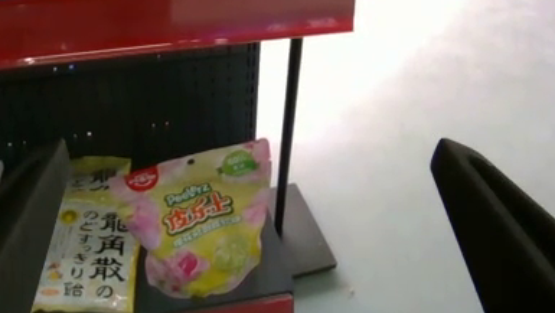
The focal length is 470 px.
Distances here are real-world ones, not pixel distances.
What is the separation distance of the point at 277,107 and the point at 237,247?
1034 mm

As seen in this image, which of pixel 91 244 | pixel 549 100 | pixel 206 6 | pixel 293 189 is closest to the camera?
pixel 206 6

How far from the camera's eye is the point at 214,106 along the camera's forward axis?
2.415 ft

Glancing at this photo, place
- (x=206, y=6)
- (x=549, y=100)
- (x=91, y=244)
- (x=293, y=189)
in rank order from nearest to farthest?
(x=206, y=6)
(x=91, y=244)
(x=293, y=189)
(x=549, y=100)

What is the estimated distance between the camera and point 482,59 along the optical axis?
180.2 cm

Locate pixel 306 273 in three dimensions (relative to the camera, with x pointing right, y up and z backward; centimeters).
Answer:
(6.7, -28.0, -114.1)

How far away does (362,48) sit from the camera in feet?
5.873

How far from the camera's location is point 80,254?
589 millimetres

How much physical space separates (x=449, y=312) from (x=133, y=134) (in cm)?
81.3

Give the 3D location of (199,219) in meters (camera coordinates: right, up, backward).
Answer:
(-0.088, -0.073, -0.530)

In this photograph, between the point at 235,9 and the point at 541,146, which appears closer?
the point at 235,9

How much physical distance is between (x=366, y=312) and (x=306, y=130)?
58.8cm

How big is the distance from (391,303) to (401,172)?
1.364 feet

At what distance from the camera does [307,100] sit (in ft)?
5.157

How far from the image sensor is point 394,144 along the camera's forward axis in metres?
1.471

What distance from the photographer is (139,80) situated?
0.669 m

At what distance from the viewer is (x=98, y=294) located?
560mm

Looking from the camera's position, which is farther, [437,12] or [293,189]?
[437,12]

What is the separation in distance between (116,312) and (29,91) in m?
0.329

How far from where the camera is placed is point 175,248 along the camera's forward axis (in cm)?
52.9

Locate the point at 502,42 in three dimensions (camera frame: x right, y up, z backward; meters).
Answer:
(0.814, 0.415, -1.882)

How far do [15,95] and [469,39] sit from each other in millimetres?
1678

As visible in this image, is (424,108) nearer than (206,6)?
No
